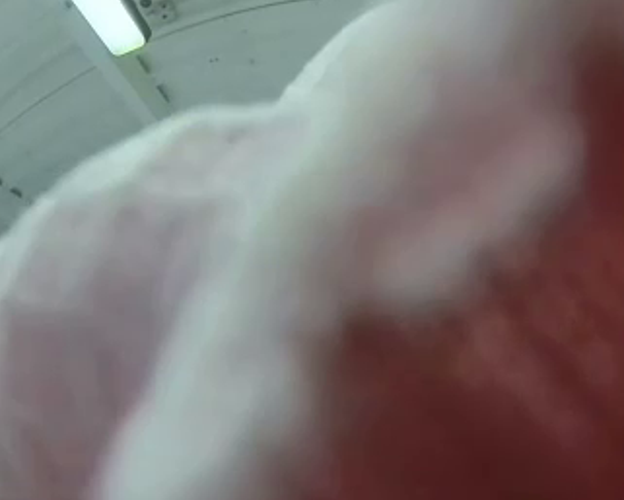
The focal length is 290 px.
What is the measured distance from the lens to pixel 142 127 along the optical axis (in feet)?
6.251

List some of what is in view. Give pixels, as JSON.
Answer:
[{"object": "cloth", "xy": [529, 419]}]

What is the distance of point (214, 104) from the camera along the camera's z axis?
1857 mm

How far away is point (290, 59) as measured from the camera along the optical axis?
1600 mm

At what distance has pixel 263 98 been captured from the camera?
1.843m

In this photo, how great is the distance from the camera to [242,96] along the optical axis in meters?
1.820

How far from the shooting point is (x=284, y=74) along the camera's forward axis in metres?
1.695
